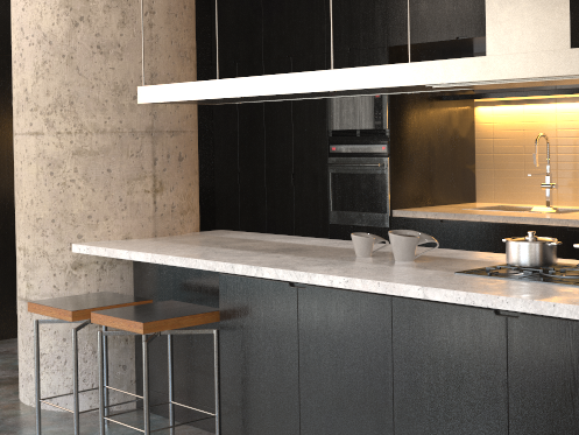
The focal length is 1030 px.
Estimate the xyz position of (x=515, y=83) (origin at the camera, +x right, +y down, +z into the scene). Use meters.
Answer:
(0.85, -0.50, 3.83)

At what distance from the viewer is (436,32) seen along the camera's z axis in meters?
7.24

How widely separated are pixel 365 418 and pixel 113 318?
1393 millimetres

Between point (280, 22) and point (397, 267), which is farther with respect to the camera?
point (280, 22)

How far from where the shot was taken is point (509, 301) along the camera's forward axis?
11.4 ft

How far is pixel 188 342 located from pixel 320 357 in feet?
4.82

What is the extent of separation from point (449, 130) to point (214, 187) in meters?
2.35

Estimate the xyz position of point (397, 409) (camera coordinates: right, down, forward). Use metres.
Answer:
(0.41, 0.72, 3.92)

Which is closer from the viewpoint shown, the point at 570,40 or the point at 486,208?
the point at 570,40

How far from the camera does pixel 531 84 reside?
3.94 metres

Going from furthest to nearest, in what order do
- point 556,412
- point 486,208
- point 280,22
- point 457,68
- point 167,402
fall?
1. point 280,22
2. point 486,208
3. point 167,402
4. point 457,68
5. point 556,412

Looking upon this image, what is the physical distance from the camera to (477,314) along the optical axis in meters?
3.59

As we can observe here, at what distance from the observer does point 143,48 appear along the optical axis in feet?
19.2

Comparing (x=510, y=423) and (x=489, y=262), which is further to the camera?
(x=489, y=262)

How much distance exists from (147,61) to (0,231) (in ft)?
9.20

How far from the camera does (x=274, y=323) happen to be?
445 cm

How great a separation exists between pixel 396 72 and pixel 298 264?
3.22ft

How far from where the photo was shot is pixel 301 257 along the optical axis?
15.8 ft

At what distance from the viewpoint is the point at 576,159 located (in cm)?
759

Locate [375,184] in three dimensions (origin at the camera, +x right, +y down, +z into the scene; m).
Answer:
(0.65, -0.25, 7.81)

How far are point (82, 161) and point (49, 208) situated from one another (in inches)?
12.9

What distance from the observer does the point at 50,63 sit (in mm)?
5836

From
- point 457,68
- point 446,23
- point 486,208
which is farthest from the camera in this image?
point 486,208
